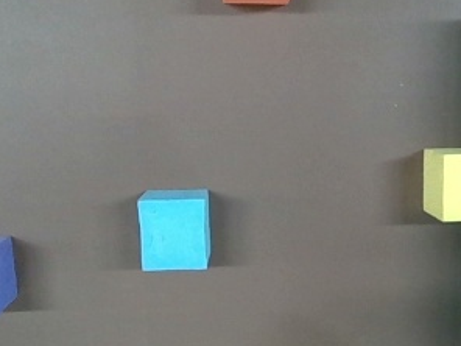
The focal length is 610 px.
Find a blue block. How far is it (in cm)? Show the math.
Location: (176, 243)
Edge pixels: (140, 231), (210, 229)
Size in the image = √((210 - 140)² + (231 - 229)²) = 70 px
True size ≈ 6.1 cm
Depth = focal length · true size / size in the image = 610 · 6.1 / 70 = 53.2 cm
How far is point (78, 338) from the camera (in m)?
0.60
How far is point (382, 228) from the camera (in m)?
0.58
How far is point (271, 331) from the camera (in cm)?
59.8
